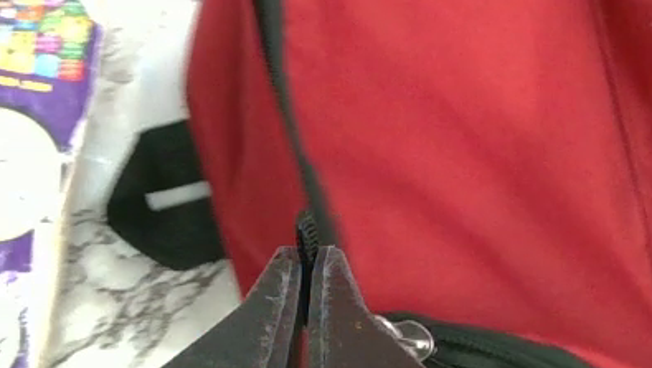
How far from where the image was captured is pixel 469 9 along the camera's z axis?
0.28 meters

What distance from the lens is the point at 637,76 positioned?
30.2 cm

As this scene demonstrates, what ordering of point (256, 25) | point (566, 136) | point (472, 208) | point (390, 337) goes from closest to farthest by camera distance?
point (390, 337)
point (256, 25)
point (472, 208)
point (566, 136)

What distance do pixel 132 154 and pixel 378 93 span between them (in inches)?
3.73

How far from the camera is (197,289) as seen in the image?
28.3 cm

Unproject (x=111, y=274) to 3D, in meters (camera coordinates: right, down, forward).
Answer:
(-0.080, 0.034, 0.270)

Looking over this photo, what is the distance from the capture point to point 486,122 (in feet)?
0.90

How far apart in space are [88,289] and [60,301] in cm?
1.0

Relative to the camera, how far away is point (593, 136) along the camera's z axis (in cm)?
29.4

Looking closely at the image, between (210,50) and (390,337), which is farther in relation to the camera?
(210,50)

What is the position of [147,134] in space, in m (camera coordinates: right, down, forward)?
(-0.067, -0.019, 0.271)

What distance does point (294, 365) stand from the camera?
0.10m

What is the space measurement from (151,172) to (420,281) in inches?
4.20

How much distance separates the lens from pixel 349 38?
0.809 ft

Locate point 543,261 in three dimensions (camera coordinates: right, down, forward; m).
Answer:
(0.083, 0.029, 0.268)

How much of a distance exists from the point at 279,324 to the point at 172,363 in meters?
0.02

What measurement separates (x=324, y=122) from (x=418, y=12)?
0.07 m

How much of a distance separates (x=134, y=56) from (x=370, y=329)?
206 mm

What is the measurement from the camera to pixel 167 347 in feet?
0.91

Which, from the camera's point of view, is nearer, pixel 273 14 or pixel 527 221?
pixel 273 14

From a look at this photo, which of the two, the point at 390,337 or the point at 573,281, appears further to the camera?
the point at 573,281

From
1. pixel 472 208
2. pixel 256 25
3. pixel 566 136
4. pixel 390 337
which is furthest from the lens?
pixel 566 136

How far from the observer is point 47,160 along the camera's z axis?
23.5 centimetres
